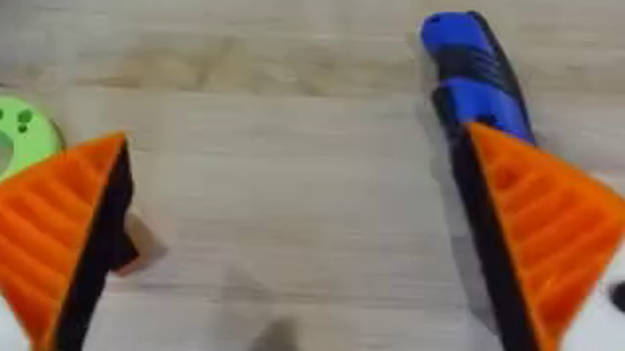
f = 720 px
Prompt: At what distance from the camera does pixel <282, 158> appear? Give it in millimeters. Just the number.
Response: 462

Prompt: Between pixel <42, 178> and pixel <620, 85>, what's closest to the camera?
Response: pixel <42, 178>

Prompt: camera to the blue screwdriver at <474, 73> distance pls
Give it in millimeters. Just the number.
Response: 446

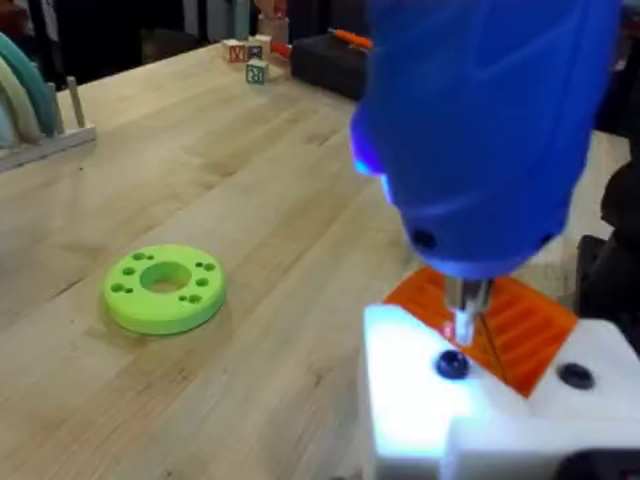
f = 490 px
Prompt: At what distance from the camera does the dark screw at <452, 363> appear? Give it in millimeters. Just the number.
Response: 109

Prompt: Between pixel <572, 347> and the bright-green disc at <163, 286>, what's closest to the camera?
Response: pixel <572, 347>

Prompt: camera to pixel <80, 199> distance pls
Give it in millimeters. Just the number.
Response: 491

